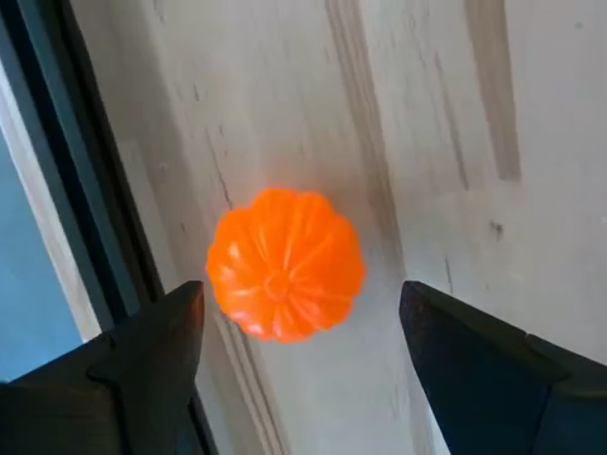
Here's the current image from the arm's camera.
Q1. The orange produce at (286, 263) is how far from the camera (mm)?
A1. 121mm.

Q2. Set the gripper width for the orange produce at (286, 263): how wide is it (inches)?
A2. 1.9in.

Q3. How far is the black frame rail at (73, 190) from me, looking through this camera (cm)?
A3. 14.3cm.

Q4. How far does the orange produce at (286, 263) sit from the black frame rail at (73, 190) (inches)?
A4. 3.2in.

